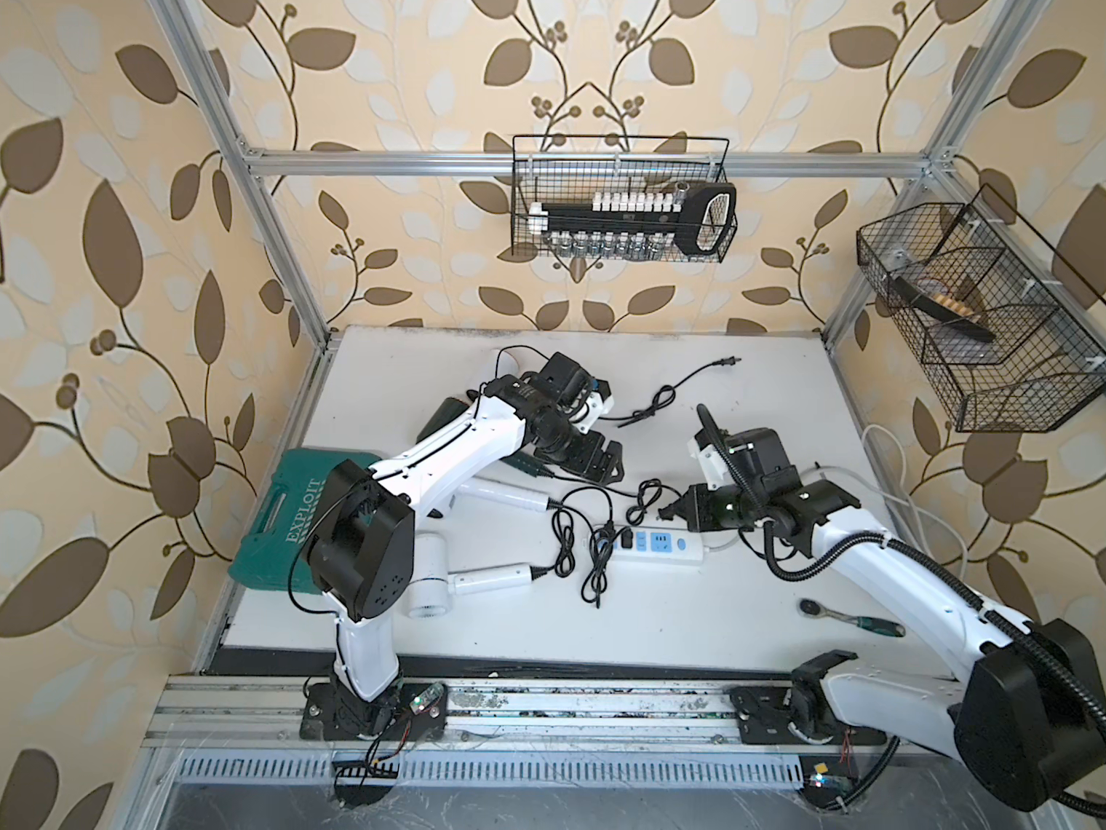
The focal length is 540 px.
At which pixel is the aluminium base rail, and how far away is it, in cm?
(190, 711), 77.1 cm
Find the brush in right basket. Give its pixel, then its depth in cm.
(969, 322), 76.7 cm
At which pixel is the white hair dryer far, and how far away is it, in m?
(665, 396), 1.110 m
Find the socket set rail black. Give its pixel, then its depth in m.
(698, 216), 0.849 m
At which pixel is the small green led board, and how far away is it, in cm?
(426, 697), 75.8 cm
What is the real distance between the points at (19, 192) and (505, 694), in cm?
84.7
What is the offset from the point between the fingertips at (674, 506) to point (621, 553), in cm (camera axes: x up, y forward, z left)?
-8.4, 2.8, 8.1
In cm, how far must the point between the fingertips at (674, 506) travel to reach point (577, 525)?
17.9
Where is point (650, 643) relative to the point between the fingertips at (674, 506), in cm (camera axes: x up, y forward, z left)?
-19.7, -4.2, 4.6
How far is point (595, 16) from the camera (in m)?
0.781
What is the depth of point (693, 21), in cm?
78.4
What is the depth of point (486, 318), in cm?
123.1
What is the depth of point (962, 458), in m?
0.886
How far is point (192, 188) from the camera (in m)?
0.847
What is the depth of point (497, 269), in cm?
113.1
